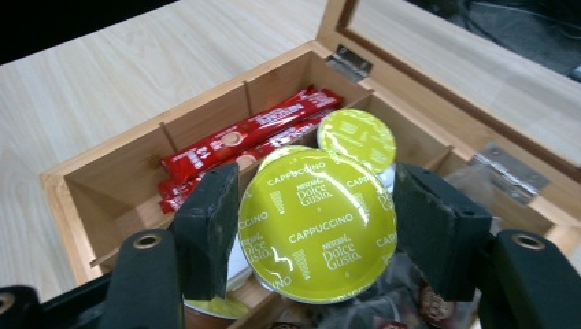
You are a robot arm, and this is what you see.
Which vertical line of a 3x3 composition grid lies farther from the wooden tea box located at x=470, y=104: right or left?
left

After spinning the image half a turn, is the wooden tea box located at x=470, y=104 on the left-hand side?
yes

